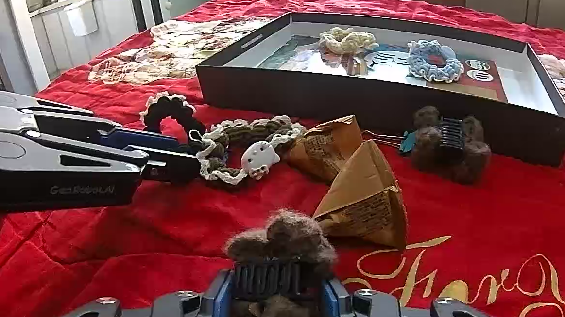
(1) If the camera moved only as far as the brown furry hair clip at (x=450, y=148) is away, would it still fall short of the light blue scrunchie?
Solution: Yes.
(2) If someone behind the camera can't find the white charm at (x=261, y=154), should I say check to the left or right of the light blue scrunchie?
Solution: Left.
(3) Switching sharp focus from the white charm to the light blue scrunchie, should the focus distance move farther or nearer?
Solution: Farther.
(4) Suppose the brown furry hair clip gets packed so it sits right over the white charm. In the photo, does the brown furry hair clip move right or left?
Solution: Left.
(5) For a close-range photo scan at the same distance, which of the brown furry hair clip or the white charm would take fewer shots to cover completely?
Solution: The white charm.
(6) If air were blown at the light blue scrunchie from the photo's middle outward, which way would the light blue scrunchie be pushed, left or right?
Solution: Right.
